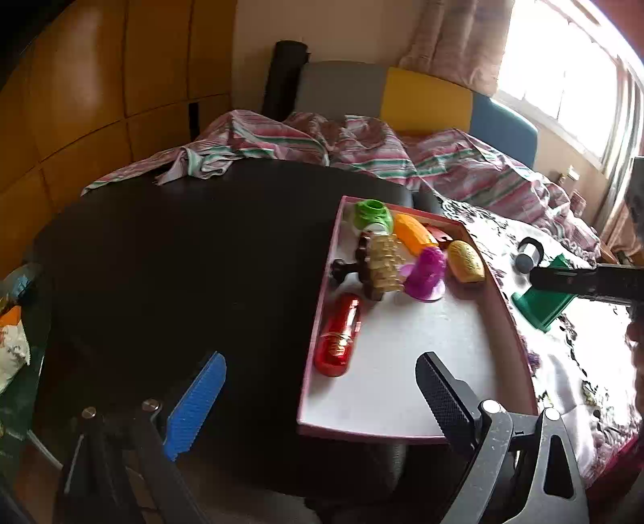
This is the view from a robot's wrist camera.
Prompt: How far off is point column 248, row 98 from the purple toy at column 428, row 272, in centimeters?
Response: 145

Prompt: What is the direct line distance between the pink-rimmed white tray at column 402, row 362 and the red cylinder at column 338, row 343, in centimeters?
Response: 6

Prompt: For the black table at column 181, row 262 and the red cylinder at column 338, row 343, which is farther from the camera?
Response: black table

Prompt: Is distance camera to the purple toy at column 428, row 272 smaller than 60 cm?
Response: yes

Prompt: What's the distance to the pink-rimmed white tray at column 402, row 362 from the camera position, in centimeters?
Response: 19

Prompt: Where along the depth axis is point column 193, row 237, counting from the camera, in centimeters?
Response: 30

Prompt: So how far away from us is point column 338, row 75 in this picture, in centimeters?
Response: 78

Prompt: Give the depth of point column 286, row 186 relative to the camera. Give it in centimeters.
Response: 43

